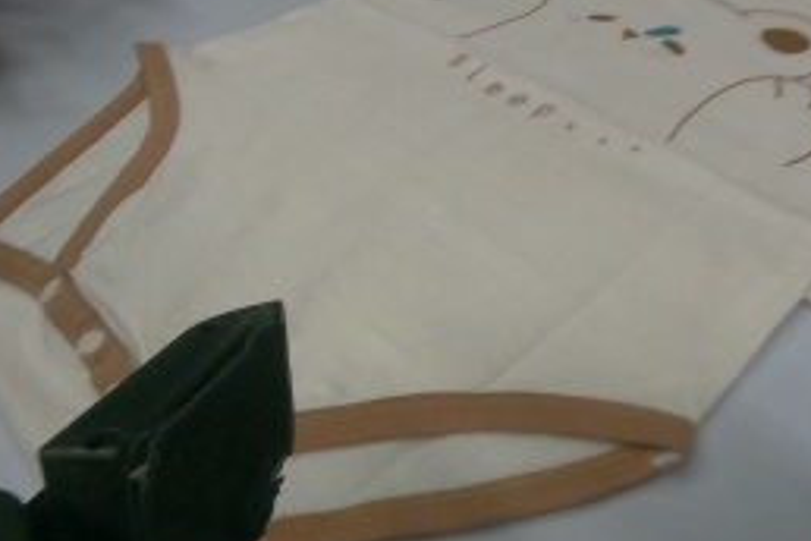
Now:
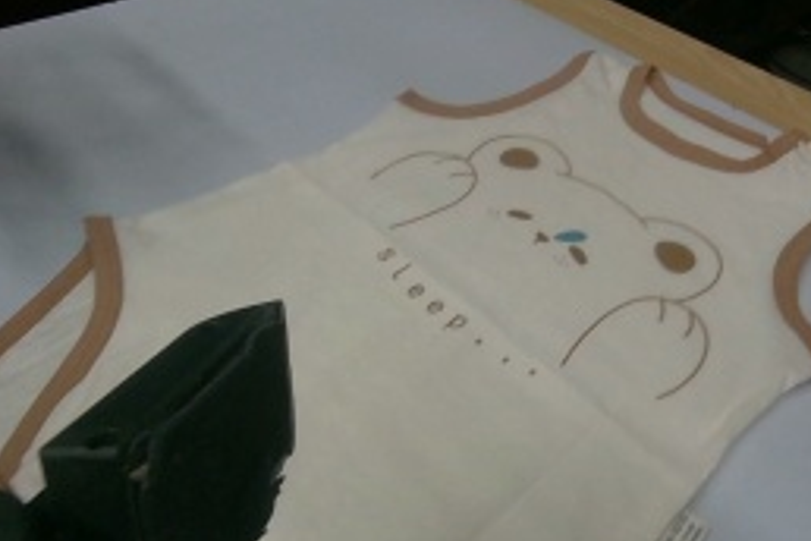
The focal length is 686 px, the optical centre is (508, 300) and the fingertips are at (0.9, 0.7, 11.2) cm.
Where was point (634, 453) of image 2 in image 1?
[766, 214]
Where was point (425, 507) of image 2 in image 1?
[525, 275]
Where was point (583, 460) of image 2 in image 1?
[705, 224]
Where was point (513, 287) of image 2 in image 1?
[604, 78]
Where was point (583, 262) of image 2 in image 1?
[680, 52]
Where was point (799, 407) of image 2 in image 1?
out of view
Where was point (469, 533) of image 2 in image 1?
[580, 296]
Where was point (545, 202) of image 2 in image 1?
[630, 5]
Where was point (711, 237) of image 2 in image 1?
out of view
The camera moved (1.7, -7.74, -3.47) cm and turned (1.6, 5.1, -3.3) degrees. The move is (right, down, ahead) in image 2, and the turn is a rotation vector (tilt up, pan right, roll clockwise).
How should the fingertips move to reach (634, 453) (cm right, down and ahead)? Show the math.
Same point in image 1: (766, 214)
Lens distortion: small
Corrected for the turn = (766, 214) rotated by (-1.6, -5.1, 3.3) degrees = (702, 248)
Disparity in y = 248 - 453 = -205 px
Pixels from centre = 248 - 300 = -52 px
Depth = (focal length * move down - pixels from centre * move ahead) / disparity = (686 * (-7.74) - (-52) * (-3.47)) / (-205) = (-5309.64 - 180.44) / (-205) = -5490.08 / (-205) = 26.8 cm
Right of the camera = (x - centre x) * depth / focal length = (634 - 508) * 26.8 / 686 = 4.9 cm
Down from the camera = (y - centre y) * depth / focal length = (453 - 300) * 26.8 / 686 = 6.0 cm
Offset = (right, down, depth) - fingertips = (4.9, 6.0, 26.8) - (0.9, 0.7, 11.2) = (4.0, 5.3, 15.6) cm
Would closing now pinch that exact spot? no
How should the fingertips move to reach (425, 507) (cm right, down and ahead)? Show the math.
Same point in image 1: (525, 275)
Lens distortion: small
Corrected for the turn = (525, 275) rotated by (-1.6, -5.1, 3.3) degrees = (465, 293)
Disparity in y = 293 - 507 = -214 px
Pixels from centre = 293 - 300 = -7 px
Depth = (focal length * move down - pixels from centre * move ahead) / disparity = (686 * (-7.74) - (-7) * (-3.47)) / (-214) = (-5309.64 - 24.29) / (-214) = -5333.93 / (-214) = 24.9 cm
Right of the camera = (x - centre x) * depth / focal length = (425 - 508) * 24.9 / 686 = -3.0 cm
Down from the camera = (y - centre y) * depth / focal length = (507 - 300) * 24.9 / 686 = 7.5 cm
Offset = (right, down, depth) - fingertips = (-3.0, 7.5, 24.9) - (0.9, 0.7, 11.2) = (-3.9, 6.8, 13.7) cm
Would closing now pinch that exact spot? no
